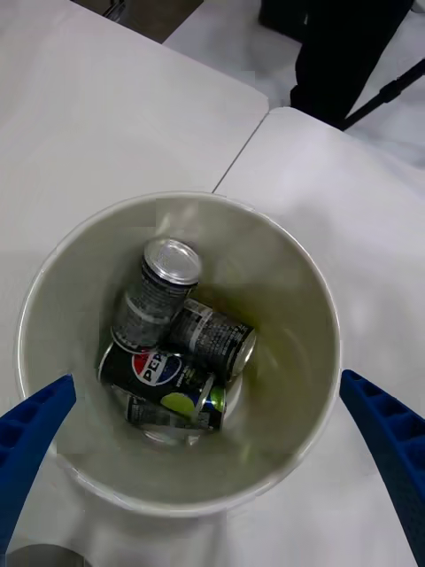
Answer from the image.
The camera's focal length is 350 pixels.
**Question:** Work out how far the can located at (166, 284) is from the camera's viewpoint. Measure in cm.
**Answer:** It's 29.5 cm away.

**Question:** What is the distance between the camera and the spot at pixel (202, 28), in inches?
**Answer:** It's about 65.0 in away.

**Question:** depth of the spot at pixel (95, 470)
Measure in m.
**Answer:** 0.205 m, roughly.

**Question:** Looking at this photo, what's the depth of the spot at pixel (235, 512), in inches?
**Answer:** The spot at pixel (235, 512) sits about 15.1 in away.

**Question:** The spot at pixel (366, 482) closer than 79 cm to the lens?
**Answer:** Yes.

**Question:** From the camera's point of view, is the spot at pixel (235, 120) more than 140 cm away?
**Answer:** No.

